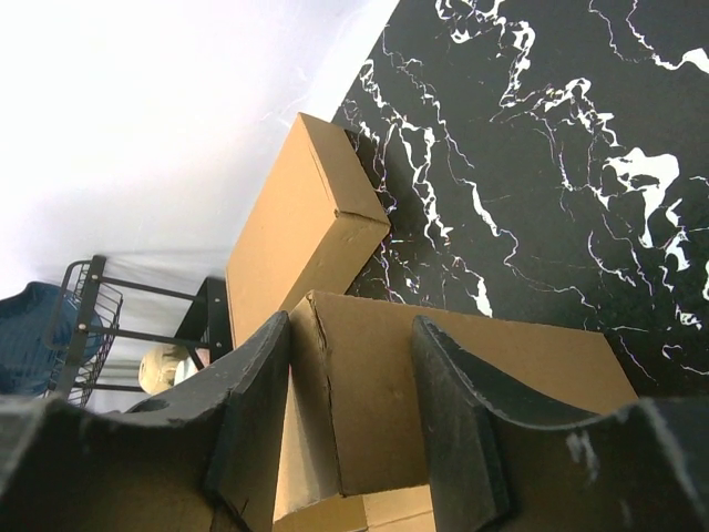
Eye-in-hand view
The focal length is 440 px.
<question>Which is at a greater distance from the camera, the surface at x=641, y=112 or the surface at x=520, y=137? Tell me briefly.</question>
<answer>The farther one is the surface at x=520, y=137.</answer>
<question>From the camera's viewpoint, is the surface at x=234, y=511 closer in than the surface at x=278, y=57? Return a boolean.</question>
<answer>true</answer>
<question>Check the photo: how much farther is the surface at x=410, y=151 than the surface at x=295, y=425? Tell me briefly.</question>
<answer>Around 11in, I think.</answer>
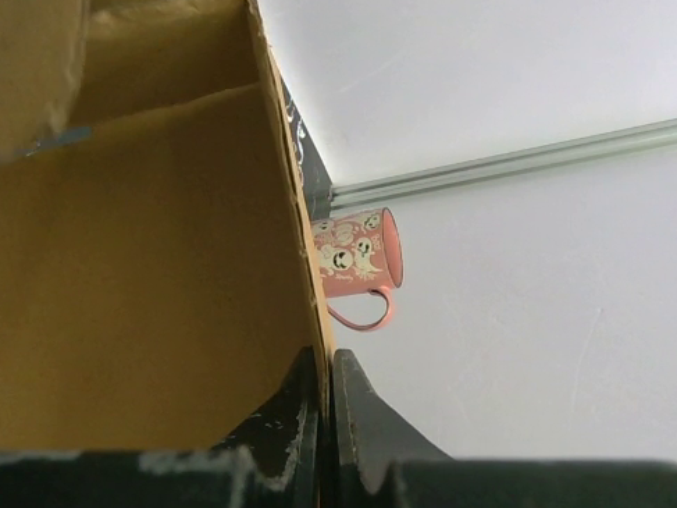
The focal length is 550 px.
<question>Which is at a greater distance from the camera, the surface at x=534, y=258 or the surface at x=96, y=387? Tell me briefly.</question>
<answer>The farther one is the surface at x=534, y=258.</answer>
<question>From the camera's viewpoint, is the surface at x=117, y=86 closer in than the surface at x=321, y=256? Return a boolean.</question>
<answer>true</answer>
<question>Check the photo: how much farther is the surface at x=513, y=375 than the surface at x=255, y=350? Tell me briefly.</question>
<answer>Around 18in, I think.</answer>
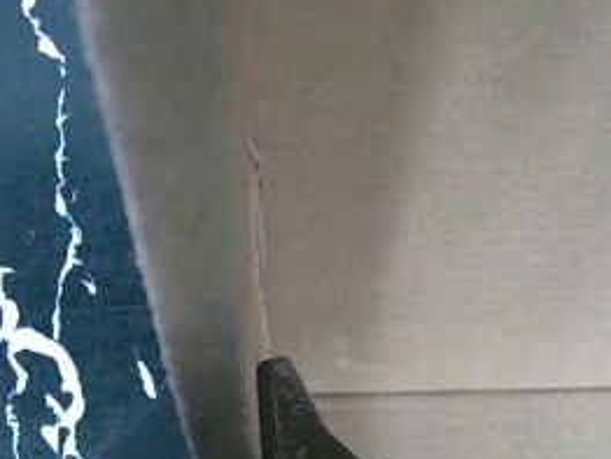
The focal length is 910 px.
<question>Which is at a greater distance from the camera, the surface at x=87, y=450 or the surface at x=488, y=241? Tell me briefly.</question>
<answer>The farther one is the surface at x=87, y=450.</answer>
